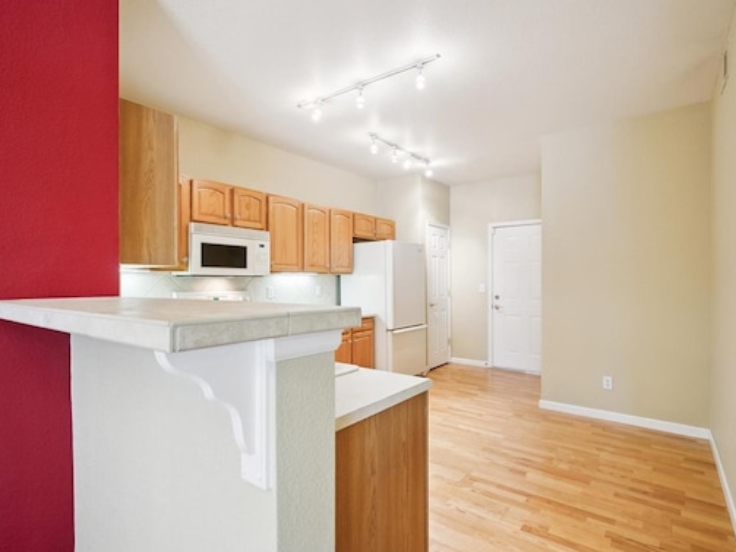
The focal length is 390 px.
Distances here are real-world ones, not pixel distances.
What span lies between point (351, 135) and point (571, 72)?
1.94 metres

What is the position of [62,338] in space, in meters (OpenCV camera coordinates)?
(-0.86, 0.18, 1.12)

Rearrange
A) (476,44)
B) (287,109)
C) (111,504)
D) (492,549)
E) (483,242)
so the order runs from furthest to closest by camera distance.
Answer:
(483,242) → (287,109) → (476,44) → (492,549) → (111,504)

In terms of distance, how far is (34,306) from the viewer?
784mm

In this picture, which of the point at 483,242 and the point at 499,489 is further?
the point at 483,242

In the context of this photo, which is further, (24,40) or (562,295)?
(562,295)

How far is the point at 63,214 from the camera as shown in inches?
44.5

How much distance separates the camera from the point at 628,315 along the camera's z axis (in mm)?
3318

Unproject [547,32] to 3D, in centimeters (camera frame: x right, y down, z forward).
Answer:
(101, -136, 216)

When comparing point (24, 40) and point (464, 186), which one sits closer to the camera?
point (24, 40)

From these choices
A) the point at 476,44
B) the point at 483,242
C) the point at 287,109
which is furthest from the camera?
the point at 483,242

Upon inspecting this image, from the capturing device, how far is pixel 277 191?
4.27m

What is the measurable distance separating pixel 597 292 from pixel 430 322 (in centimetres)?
234

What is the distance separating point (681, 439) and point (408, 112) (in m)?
3.40

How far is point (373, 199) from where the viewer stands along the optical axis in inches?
221

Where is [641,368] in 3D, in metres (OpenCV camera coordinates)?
(2.34, 0.79, 3.25)

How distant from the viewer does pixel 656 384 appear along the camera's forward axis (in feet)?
10.4

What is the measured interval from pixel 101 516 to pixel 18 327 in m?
0.56

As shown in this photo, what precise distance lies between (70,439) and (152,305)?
717 millimetres

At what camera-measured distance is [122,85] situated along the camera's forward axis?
112 inches

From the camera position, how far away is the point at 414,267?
491cm

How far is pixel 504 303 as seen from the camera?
5389mm

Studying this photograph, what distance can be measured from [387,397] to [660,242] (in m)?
3.20
